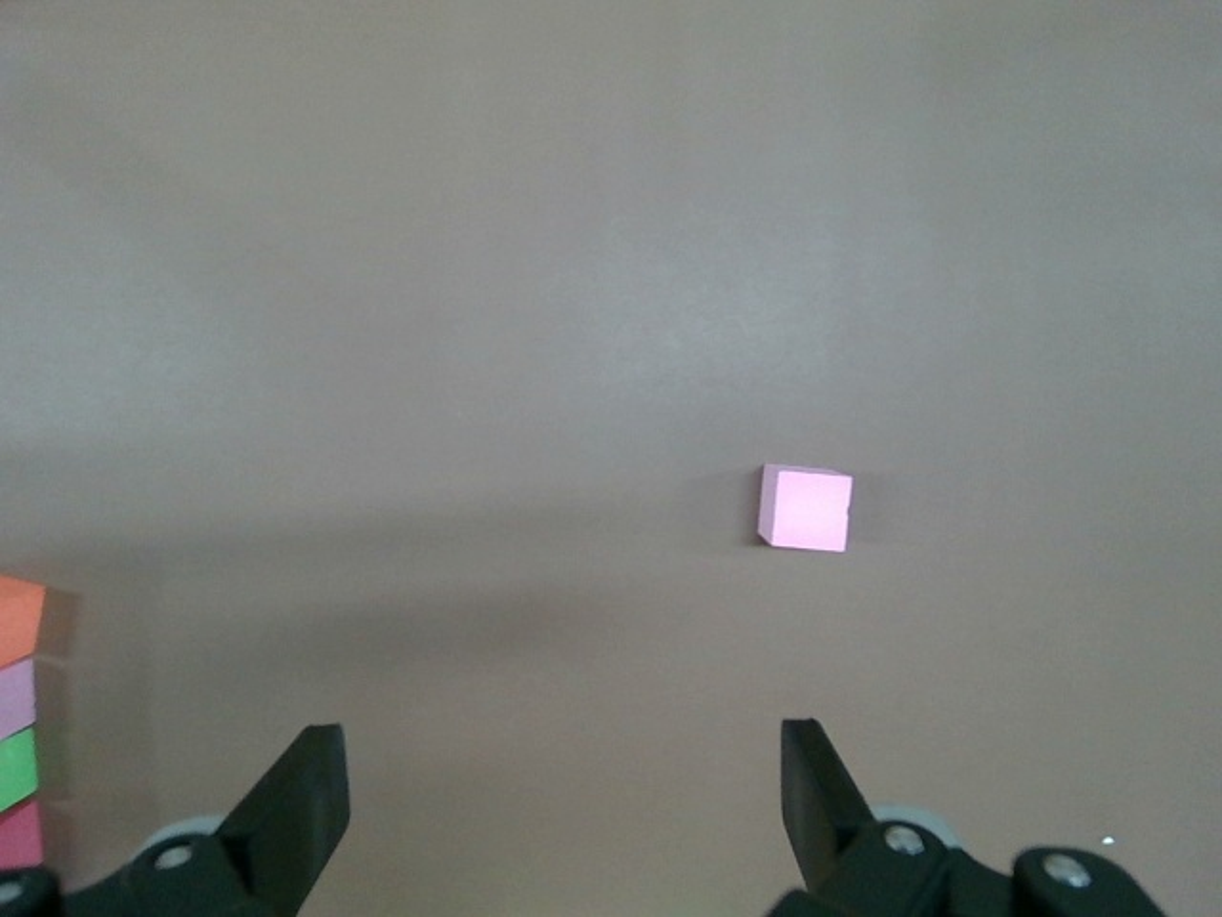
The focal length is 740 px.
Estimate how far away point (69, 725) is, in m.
0.668
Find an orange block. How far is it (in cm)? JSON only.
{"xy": [23, 597], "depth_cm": 65.4}
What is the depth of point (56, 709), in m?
0.666
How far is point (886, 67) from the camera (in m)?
0.617
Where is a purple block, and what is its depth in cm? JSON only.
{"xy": [14, 677], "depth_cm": 65.9}
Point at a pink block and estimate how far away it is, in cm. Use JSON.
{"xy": [804, 501], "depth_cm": 59.3}
